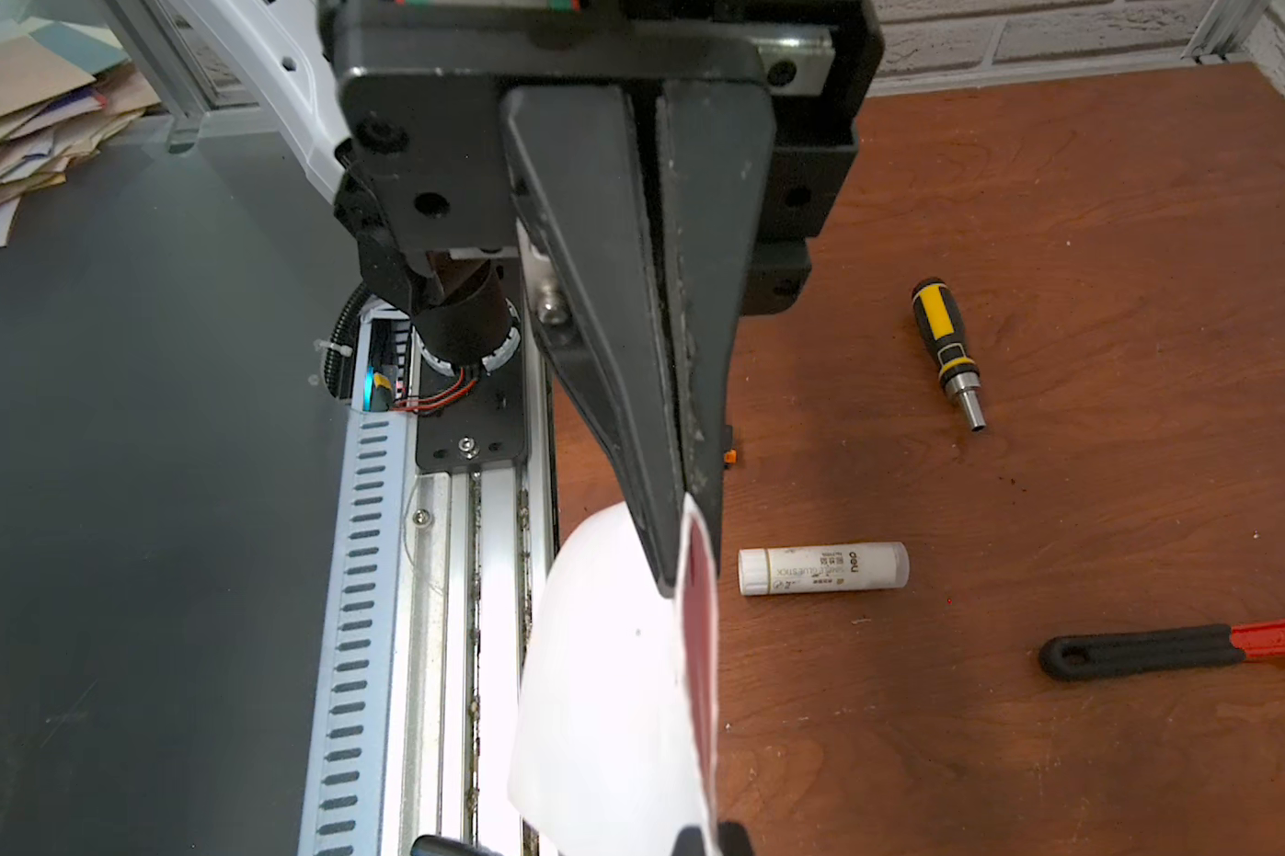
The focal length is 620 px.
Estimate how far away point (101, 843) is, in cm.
31.4
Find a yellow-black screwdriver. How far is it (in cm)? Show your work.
Location: (946, 348)
Endpoints: (926, 280), (976, 431)
Size in the image = √((976 − 926)² + (431 − 280)²) = 159 px
True size ≈ 11.4 cm
Depth = focal length × true size / size in the image = 620 × 11.4 / 159 = 44.5 cm
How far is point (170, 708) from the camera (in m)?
0.343
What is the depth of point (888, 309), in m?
0.477
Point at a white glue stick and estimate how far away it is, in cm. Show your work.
Location: (821, 568)
Endpoints: (738, 573), (908, 564)
Size in the image = √((908 − 738)² + (573 − 564)²) = 170 px
True size ≈ 10.0 cm
Depth = focal length × true size / size in the image = 620 × 10.0 / 170 = 36.5 cm
